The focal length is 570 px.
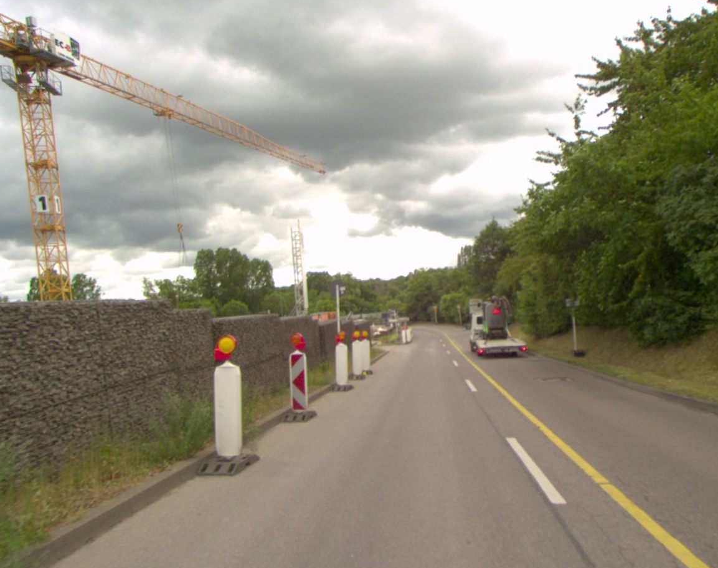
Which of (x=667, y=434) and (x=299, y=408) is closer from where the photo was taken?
(x=667, y=434)

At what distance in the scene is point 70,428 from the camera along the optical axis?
6.15 m

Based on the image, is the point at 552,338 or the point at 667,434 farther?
the point at 552,338

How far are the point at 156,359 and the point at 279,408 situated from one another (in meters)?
3.89

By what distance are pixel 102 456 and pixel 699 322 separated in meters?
15.0

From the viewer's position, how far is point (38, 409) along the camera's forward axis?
5.79 metres

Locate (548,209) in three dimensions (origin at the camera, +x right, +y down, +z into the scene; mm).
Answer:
(7315, -2751, 21026)

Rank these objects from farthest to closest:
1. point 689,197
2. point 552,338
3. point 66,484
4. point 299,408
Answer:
point 552,338 → point 689,197 → point 299,408 → point 66,484

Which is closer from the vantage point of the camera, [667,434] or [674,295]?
[667,434]

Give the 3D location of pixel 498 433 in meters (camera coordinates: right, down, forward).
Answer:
(2.24, 2.34, 8.51)

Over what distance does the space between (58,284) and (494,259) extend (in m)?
37.6

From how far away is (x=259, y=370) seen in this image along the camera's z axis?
12515mm

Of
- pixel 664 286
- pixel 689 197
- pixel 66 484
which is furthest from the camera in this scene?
pixel 664 286

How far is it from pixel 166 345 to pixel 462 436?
14.9 feet

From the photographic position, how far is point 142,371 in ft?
25.4

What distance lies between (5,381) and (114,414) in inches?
69.8

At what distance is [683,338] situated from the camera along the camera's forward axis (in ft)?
49.2

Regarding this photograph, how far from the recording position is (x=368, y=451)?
7731mm

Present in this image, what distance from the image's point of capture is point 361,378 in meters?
18.1

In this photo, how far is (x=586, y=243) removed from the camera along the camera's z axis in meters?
18.3

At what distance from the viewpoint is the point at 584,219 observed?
15832mm

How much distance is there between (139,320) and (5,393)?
253 cm

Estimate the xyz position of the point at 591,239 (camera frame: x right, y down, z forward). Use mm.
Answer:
(7813, -1461, 18175)
